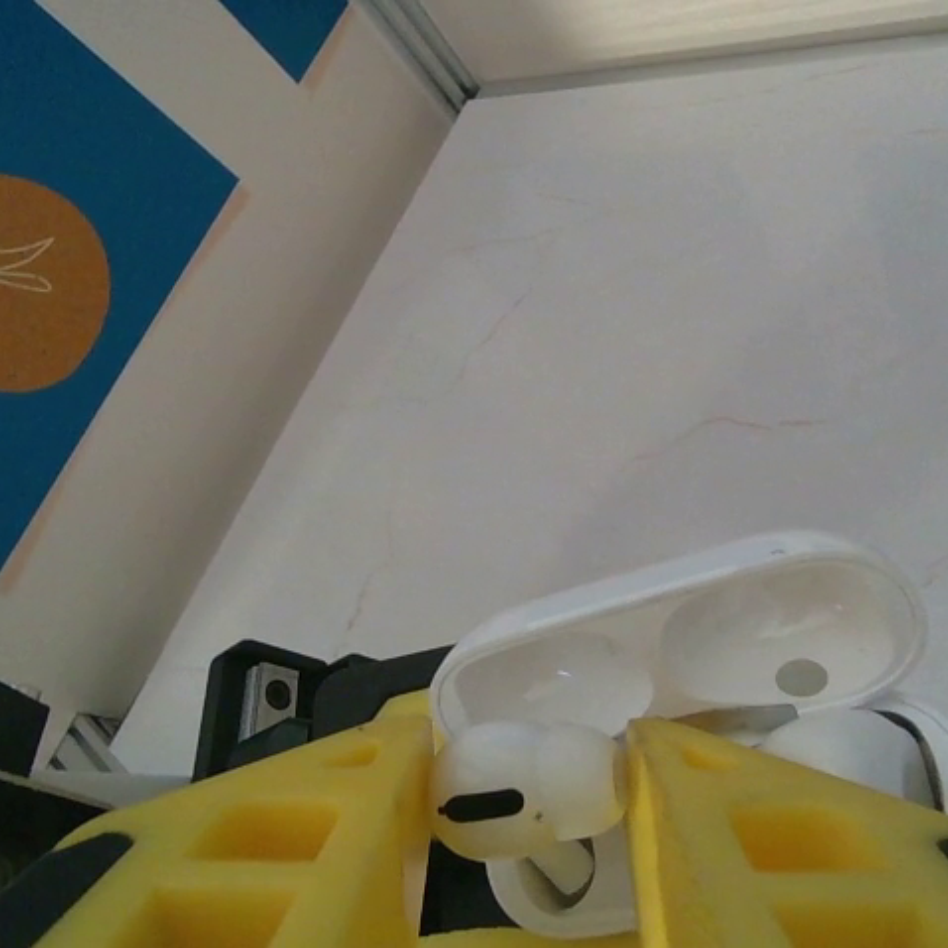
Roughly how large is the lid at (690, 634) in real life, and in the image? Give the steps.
Physical size: about 5.5 cm
Edges: (444, 664), (920, 607)
Size in the image = sqrt((920 - 444)^2 + (664 - 607)^2) = 479 px
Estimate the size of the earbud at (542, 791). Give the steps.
Physical size: about 2.2 cm
Edges: (431, 791), (623, 791)
Size in the image = 623 - 431 = 192 px
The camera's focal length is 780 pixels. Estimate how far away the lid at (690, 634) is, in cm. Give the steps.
Distance from the camera = focal length * physical size / size in the image = 780 * 5.5 / 479 = 9.0 cm
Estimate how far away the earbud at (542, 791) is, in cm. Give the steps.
Distance from the camera = focal length * physical size / size in the image = 780 * 2.2 / 192 = 8.9 cm
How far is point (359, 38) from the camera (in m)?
0.749
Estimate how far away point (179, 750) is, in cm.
61.4
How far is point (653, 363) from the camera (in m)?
0.526
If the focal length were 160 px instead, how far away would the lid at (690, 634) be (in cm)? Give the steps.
Distance from the camera = focal length * physical size / size in the image = 160 * 5.5 / 479 = 1.8 cm
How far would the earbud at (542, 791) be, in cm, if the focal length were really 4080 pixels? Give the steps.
Distance from the camera = focal length * physical size / size in the image = 4080 * 2.2 / 192 = 46.8 cm
